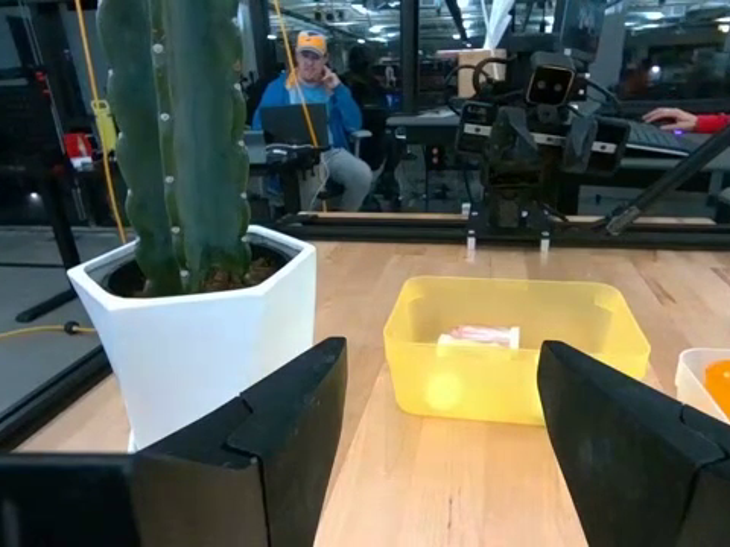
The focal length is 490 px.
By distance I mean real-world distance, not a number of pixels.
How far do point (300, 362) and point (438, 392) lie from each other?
0.290m

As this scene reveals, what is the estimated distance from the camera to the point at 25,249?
11.976 feet

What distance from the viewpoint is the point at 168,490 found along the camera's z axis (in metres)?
0.044

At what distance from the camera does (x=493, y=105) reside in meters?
0.542

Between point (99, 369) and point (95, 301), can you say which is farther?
point (99, 369)

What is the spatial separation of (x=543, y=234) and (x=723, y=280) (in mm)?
233

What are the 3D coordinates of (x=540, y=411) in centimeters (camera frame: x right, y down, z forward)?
(12.9, 10.1, 35.0)

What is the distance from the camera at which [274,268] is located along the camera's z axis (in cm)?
35.0

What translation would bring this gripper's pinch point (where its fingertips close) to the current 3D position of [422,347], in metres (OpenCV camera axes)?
(0.023, 0.032, 0.240)

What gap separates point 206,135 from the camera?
263 mm

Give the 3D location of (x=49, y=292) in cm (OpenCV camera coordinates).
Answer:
(-178.4, 10.9, 290.7)

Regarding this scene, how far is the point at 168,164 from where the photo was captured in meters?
0.261

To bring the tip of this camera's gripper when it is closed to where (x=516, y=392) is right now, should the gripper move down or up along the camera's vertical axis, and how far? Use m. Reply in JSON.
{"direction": "down", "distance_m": 0.066}

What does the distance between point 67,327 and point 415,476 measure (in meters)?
2.545

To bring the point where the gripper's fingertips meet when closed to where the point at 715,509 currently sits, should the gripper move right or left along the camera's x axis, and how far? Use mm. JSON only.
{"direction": "right", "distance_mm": 20}

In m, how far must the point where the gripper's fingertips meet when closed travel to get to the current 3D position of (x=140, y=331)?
0.210

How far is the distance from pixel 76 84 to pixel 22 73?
1.569 ft

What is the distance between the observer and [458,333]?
461 millimetres

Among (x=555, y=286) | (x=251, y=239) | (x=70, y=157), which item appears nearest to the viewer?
(x=251, y=239)

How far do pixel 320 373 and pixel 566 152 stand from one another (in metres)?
0.503

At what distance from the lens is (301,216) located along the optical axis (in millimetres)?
887

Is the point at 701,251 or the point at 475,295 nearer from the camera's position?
the point at 475,295

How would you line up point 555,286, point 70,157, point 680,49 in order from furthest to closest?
1. point 680,49
2. point 70,157
3. point 555,286

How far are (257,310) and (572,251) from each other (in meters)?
0.556

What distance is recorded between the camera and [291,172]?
2169 millimetres

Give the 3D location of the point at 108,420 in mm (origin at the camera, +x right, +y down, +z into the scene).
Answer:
(-199, 115, 396)

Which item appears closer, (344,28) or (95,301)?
(95,301)
